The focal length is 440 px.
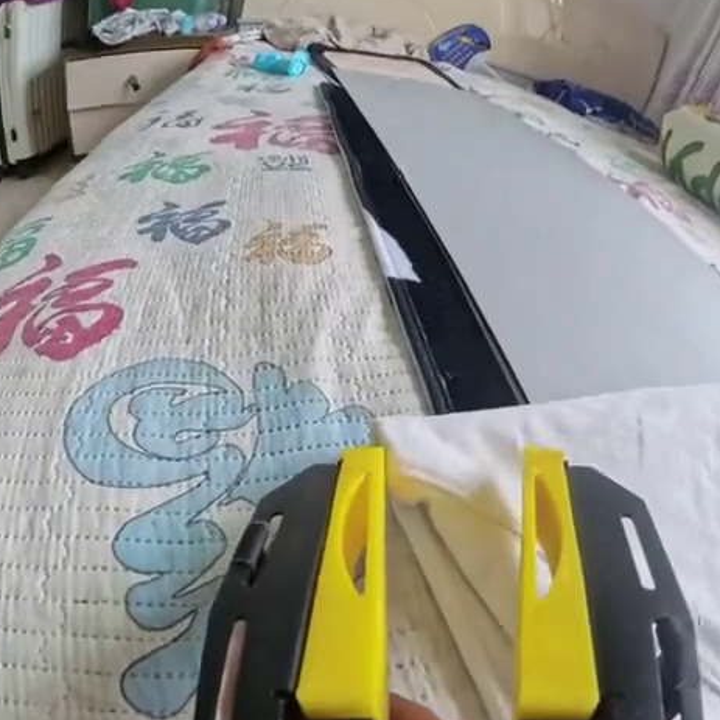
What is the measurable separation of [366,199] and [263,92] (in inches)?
34.95

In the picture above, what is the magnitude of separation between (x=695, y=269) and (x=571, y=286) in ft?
1.544

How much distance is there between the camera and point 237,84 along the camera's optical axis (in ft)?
4.252

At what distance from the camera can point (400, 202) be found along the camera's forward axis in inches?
26.05

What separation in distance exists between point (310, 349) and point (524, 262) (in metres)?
0.340

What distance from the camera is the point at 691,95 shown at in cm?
219.8

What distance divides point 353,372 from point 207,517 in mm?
176

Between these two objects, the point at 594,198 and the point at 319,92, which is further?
the point at 319,92

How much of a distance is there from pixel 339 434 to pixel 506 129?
132.9cm

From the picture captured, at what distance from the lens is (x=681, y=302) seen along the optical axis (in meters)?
0.593

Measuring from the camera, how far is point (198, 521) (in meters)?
0.286

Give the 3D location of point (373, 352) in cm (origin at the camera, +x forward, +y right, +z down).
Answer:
(41.5, 1.3, -0.7)

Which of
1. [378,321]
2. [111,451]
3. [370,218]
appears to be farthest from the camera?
[370,218]

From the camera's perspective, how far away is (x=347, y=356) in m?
0.407

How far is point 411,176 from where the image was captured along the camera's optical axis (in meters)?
0.749

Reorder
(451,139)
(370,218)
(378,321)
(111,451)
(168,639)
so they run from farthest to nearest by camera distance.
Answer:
1. (451,139)
2. (370,218)
3. (378,321)
4. (111,451)
5. (168,639)

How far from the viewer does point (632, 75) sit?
2649 millimetres

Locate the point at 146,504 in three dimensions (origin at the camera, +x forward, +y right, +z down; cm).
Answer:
(29.0, -15.7, 9.6)

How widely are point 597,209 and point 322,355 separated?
78.0 cm

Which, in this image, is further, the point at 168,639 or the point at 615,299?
the point at 615,299

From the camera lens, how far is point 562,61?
8.633 feet

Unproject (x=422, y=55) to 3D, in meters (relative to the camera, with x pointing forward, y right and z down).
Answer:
(2.304, 0.271, -1.833)
